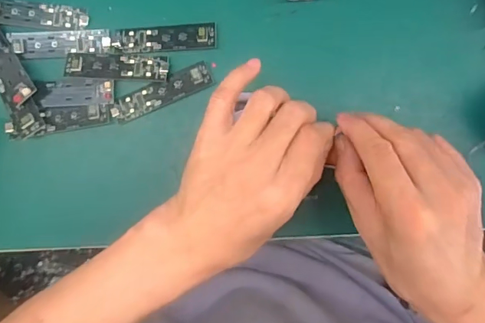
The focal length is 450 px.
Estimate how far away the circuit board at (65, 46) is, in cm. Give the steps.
Edge pixels: (10, 45), (111, 41)
Actual span ≈ 9.0 cm
Span in the image = √((111 − 10)² + (45 − 41)²) = 101 px
Distance from the camera = focal length × actual span / span in the image = 450 × 9.0 / 101 = 40.1 cm
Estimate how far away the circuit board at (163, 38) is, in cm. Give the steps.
Edge pixels: (111, 43), (216, 35)
Actual span ≈ 9.3 cm
Span in the image = √((216 − 111)² + (43 − 35)²) = 105 px
Distance from the camera = focal length × actual span / span in the image = 450 × 9.3 / 105 = 39.9 cm
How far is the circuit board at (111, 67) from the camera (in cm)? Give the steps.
Edge pixels: (64, 66), (170, 69)
Actual span ≈ 9.2 cm
Span in the image = √((170 − 64)² + (69 − 66)²) = 106 px
Distance from the camera = focal length × actual span / span in the image = 450 × 9.2 / 106 = 39.1 cm
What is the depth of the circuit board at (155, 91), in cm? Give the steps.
Edge pixels: (110, 115), (211, 72)
Actual span ≈ 9.5 cm
Span in the image = √((211 − 110)² + (115 − 72)²) = 110 px
Distance from the camera = focal length × actual span / span in the image = 450 × 9.5 / 110 = 38.9 cm
